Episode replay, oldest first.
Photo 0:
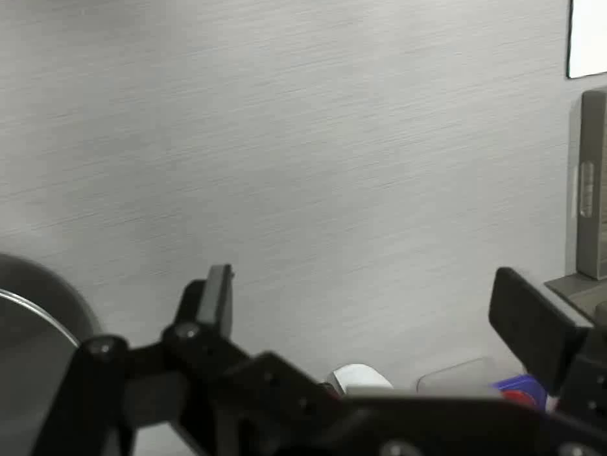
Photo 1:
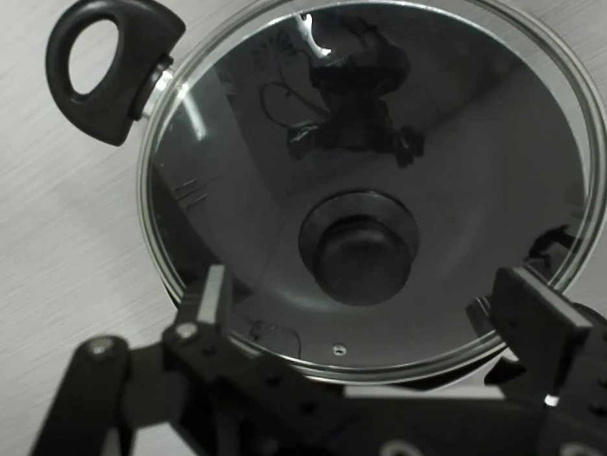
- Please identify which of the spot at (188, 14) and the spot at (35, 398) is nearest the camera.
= spot at (188, 14)
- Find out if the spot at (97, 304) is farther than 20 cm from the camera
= yes
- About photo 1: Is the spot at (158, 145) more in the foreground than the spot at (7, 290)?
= yes
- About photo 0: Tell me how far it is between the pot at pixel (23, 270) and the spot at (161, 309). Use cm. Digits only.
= 15.2
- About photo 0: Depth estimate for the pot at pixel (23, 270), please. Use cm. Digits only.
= 44.5
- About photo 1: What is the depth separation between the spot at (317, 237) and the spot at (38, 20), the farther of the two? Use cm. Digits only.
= 9.9
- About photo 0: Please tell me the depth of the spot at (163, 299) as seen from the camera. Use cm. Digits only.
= 53.5
